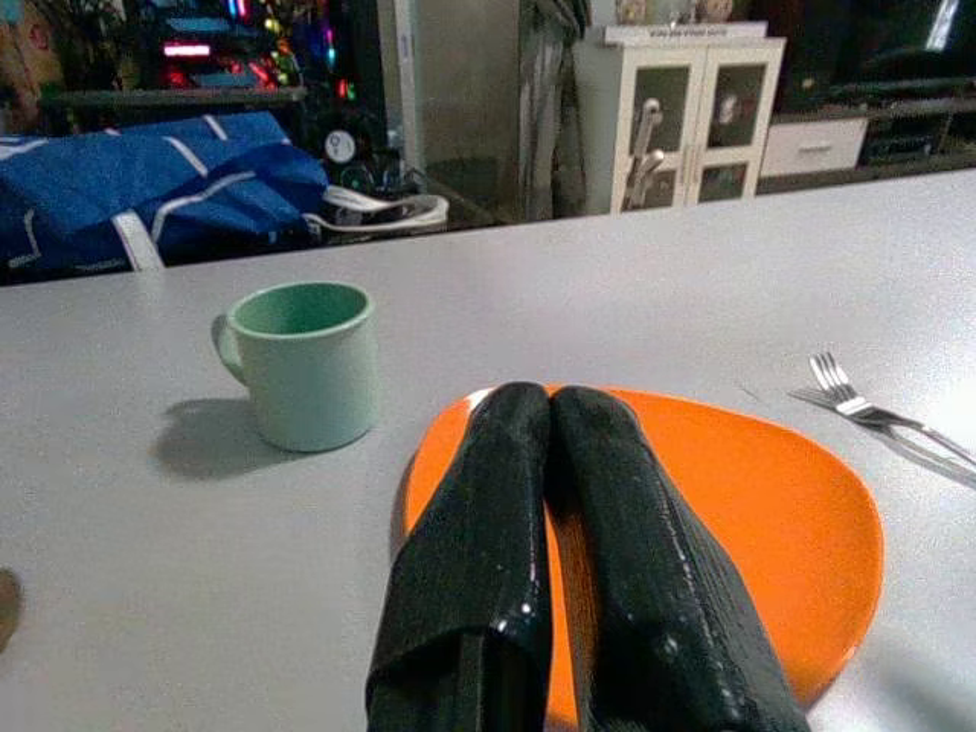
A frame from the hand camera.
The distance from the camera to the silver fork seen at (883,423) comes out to 0.398 m.
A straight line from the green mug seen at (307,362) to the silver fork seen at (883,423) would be 0.363 m long.
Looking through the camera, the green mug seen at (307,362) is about 0.349 m away.
